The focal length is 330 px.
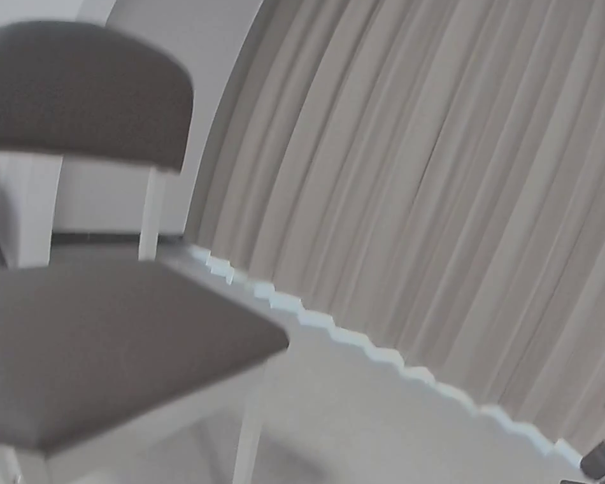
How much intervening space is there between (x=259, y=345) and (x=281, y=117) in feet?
5.883

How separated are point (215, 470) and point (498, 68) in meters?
1.877

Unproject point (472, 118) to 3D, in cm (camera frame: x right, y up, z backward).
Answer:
(73.6, 60.2, -138.2)

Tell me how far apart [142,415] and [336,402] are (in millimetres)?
924

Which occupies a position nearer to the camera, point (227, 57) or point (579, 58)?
point (579, 58)

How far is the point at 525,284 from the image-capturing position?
3.836 feet

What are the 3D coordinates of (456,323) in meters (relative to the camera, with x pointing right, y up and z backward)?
(0.682, -0.348, -1.333)

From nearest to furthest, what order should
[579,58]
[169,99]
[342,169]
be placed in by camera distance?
[169,99] < [579,58] < [342,169]

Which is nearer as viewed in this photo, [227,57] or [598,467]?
[598,467]

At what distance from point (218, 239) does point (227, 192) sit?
0.304m

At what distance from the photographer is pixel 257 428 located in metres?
0.500

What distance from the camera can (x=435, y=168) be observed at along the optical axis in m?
1.480

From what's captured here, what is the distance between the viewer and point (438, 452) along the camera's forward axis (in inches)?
34.02

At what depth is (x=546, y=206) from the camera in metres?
1.169

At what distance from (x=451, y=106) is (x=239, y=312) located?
147.6cm

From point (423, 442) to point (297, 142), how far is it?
164.3 cm

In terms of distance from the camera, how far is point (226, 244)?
2.214 meters

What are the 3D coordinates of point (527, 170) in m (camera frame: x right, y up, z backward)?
(0.924, 0.354, -1.214)

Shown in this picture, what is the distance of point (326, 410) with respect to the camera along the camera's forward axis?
3.290ft

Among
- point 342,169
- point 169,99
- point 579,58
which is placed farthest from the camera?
point 342,169

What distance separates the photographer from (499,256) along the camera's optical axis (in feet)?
4.067

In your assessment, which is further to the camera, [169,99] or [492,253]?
[492,253]

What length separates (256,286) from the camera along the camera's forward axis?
81.14 inches
